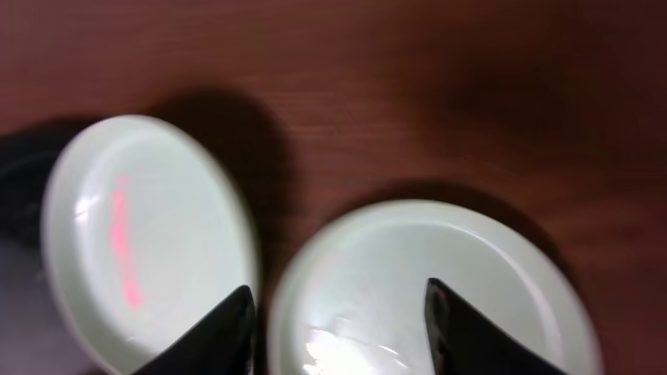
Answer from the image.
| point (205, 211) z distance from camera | 234 mm |
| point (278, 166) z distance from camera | 246 mm |
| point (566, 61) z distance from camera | 207 mm |
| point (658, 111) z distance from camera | 196 mm |
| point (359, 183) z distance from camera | 233 mm |
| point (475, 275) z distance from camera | 206 mm |
